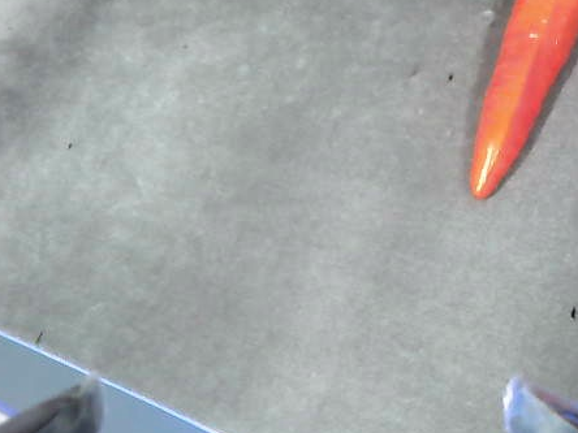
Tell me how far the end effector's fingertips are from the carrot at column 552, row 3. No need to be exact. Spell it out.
twenty-nine centimetres
